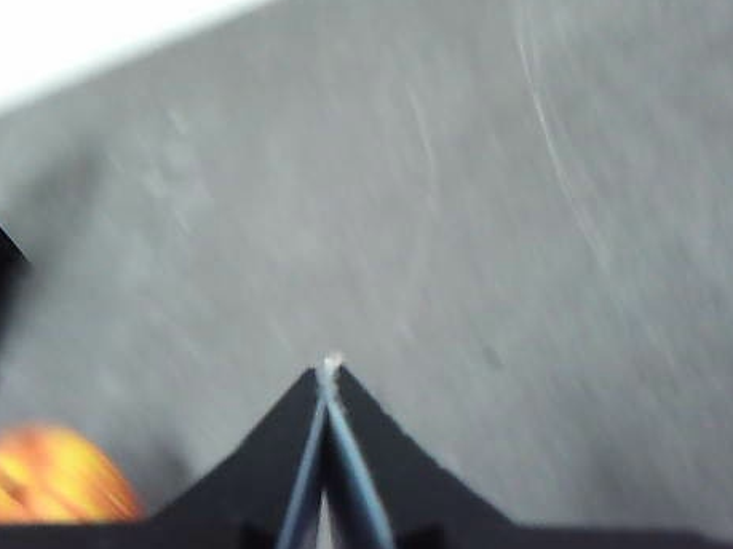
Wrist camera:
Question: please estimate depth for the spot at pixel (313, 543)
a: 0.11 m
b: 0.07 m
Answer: a

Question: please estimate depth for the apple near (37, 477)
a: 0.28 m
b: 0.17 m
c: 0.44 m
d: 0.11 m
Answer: a

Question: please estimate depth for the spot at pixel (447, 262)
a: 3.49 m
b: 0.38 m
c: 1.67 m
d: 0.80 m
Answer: b

